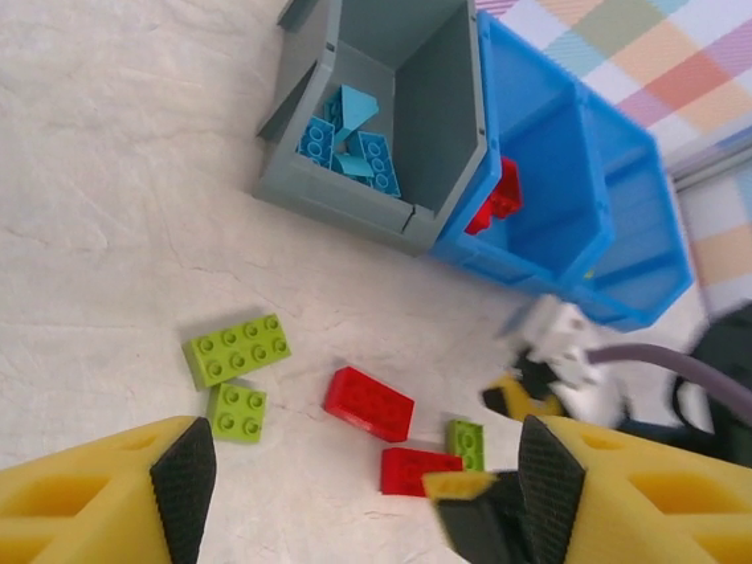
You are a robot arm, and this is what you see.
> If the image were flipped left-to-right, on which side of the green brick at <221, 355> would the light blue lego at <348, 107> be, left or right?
left
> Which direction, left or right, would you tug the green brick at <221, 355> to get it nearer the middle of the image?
right
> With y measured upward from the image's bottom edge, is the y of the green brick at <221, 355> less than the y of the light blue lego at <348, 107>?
yes
